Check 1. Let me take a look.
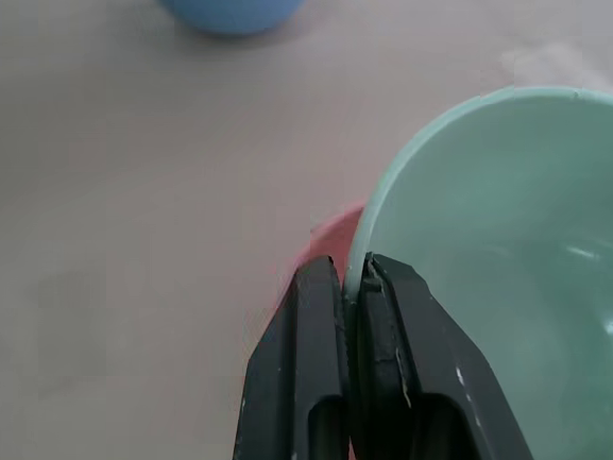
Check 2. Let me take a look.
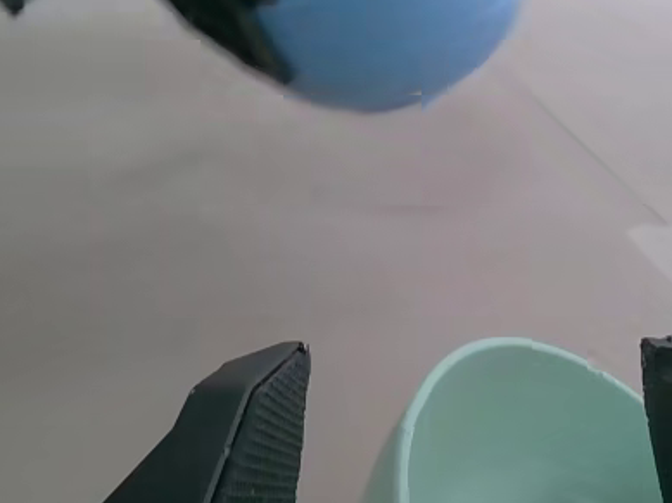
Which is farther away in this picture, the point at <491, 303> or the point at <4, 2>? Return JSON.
{"answer": "point at <491, 303>"}
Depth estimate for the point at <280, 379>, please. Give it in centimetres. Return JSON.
{"answer_cm": 8.6}
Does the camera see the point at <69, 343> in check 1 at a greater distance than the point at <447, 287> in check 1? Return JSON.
{"answer": true}
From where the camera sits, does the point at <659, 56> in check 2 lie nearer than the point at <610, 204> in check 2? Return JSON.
{"answer": false}
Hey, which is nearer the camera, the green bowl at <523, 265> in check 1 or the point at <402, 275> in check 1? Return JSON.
{"answer": "point at <402, 275> in check 1"}
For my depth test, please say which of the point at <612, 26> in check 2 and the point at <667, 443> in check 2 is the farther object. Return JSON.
{"answer": "point at <612, 26> in check 2"}
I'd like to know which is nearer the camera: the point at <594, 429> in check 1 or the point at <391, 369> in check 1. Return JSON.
{"answer": "point at <391, 369> in check 1"}
